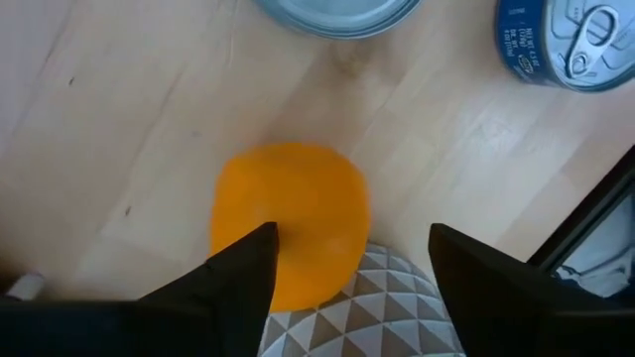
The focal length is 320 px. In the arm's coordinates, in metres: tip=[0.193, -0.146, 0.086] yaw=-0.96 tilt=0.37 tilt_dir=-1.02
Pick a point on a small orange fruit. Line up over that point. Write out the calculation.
Small orange fruit: pixel (293, 218)
Where the gripper would land: (340, 227)
Gap right in the picture ≈ -0.017 m
Gap up in the picture ≈ 0.004 m
Picture right, in the arm's axes = (cos(yaw), sin(yaw)) = (cos(-0.96), sin(-0.96)) = (0.574, -0.819)
Picture up, in the arm's axes = (-sin(yaw), cos(yaw)) = (0.819, 0.574)
Move = gap right × picture right + gap up × picture up = -0.017 × (0.574, -0.819) + 0.004 × (0.819, 0.574) = (-0.006, 0.016) m
New position = tip + move = (0.193, -0.146) + (-0.006, 0.016) = (0.187, -0.130) m
Distance to move = √((-0.006)² + 0.016²) = 0.017 m
Lined up already (within 0.02 m)? 0.017 < 0.02, so yes
